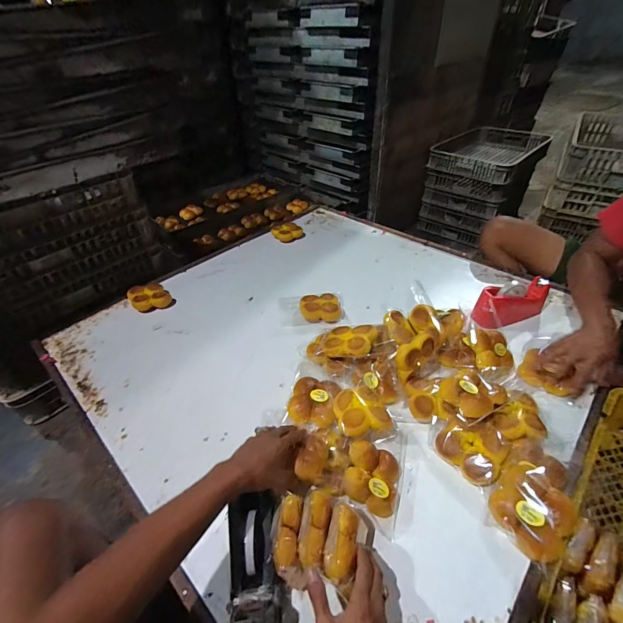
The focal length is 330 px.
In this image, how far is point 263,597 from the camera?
0.471 meters

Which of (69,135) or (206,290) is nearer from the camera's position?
(69,135)

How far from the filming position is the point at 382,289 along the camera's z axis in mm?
1073

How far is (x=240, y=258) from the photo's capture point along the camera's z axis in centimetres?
123.8

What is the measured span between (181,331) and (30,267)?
0.421 metres

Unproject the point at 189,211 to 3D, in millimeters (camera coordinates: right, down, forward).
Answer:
(-664, -544, 1823)

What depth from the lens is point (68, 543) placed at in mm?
437

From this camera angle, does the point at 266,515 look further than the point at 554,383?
No

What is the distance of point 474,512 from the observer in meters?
0.588

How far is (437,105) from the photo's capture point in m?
1.502

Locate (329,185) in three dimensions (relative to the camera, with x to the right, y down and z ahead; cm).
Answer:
(9.8, -67.7, 179.4)

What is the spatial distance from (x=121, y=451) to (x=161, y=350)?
0.880 feet

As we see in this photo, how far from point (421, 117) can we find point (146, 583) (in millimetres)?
1754

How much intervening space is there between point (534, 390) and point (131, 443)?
905 mm

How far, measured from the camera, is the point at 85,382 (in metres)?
0.832

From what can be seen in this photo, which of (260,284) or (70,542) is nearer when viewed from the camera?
(70,542)

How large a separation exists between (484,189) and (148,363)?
5.250 feet

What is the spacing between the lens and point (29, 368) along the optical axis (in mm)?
972

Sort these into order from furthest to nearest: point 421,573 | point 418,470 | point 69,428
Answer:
point 69,428 > point 418,470 > point 421,573

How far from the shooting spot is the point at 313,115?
166.1 centimetres

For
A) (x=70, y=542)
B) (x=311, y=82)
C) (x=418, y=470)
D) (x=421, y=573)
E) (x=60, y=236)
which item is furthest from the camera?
(x=311, y=82)

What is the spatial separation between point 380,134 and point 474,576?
1463 mm

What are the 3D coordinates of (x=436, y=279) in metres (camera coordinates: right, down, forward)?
(0.414, -0.105, 1.109)
